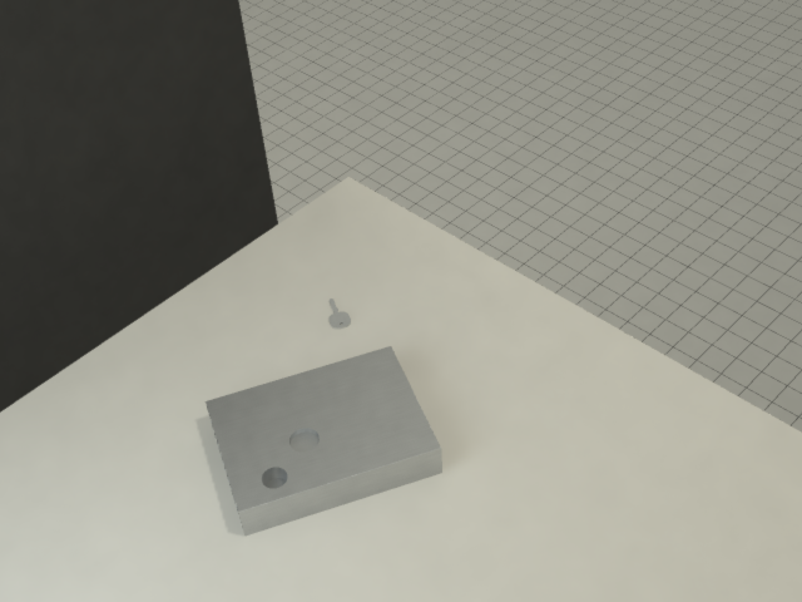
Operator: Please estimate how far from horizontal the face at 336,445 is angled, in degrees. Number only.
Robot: 0
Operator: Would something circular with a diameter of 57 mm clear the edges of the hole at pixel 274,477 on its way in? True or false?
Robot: False.
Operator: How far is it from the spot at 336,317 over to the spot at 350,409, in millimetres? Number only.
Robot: 178
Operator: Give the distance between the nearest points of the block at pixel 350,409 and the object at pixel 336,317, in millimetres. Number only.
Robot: 85
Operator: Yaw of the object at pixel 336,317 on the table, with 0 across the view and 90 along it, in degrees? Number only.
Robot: 71
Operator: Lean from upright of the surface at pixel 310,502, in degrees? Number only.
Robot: 0
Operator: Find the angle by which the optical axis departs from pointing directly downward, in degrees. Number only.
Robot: 46
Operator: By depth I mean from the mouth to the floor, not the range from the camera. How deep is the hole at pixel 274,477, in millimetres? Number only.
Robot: 18
